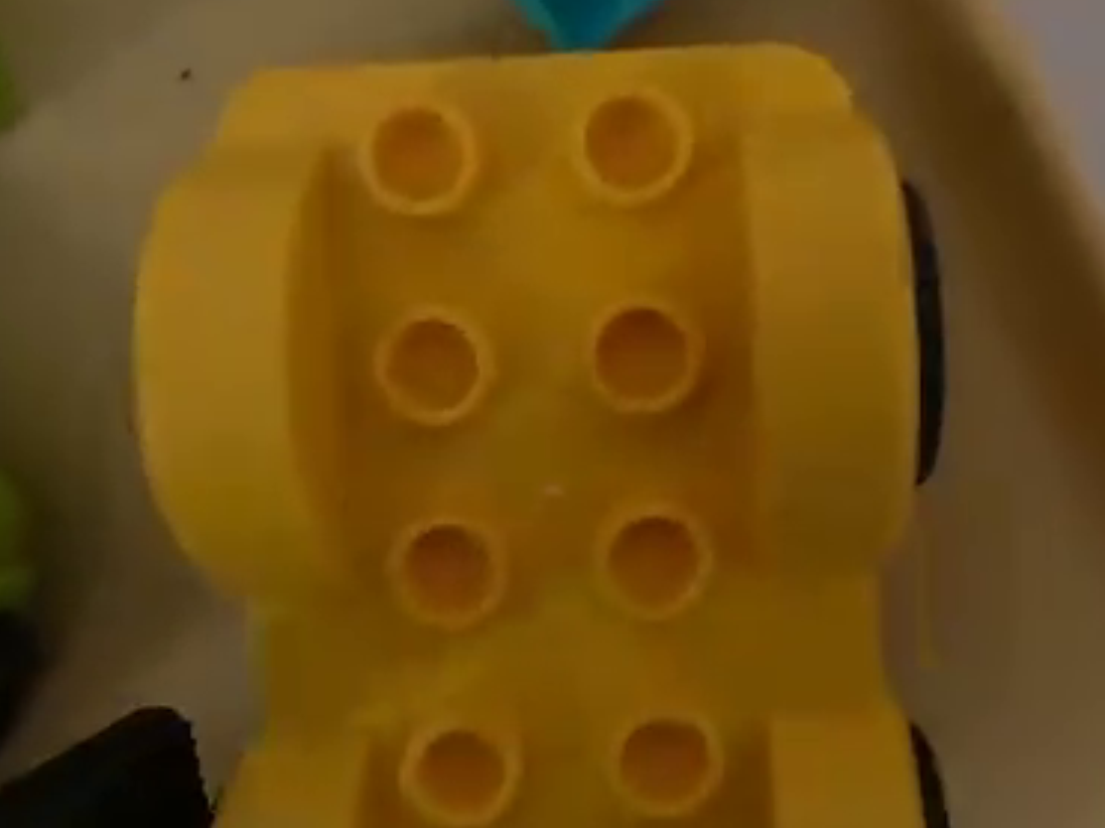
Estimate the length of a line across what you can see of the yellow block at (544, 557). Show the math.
Real size ≈ 4.6 cm
Endpoints: (207, 569), (889, 545)
Size in pixels = √((889 − 207)² + (569 − 545)²) = 682 px
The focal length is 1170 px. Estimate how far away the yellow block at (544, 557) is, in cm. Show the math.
Depth = focal length × real size / size in pixels = 1170 × 4.6 / 682 = 7.9 cm
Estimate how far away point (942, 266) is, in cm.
11.6
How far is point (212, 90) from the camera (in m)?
0.115
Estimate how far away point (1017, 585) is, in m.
0.118
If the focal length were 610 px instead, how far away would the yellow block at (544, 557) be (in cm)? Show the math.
Depth = focal length × real size / size in pixels = 610 × 4.6 / 682 = 4.1 cm
